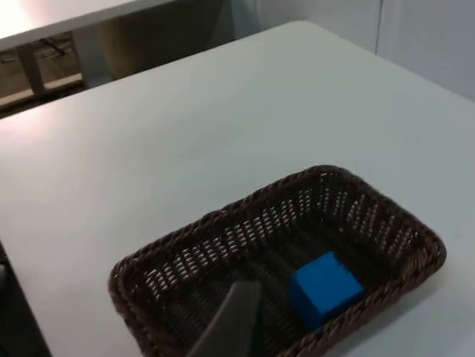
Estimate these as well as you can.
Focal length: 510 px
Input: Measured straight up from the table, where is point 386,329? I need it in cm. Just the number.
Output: 0.0
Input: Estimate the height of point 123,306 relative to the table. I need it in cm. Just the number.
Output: 6.7
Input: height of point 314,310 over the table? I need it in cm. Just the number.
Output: 5.6
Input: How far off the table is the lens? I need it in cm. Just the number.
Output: 45.0
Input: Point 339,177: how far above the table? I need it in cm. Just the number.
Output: 6.0
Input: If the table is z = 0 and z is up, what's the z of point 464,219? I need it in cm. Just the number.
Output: 0.0
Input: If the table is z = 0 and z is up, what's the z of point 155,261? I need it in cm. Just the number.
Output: 5.1
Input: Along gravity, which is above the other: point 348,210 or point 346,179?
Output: point 346,179
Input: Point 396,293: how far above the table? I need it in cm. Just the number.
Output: 7.0
